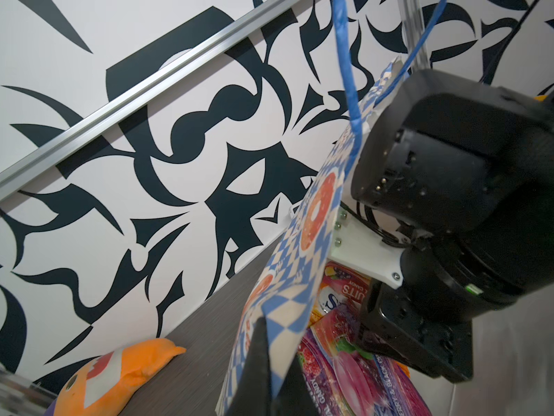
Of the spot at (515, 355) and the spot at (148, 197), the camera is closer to the spot at (515, 355).
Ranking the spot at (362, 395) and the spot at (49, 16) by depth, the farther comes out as the spot at (49, 16).
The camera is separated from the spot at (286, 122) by 57 cm.
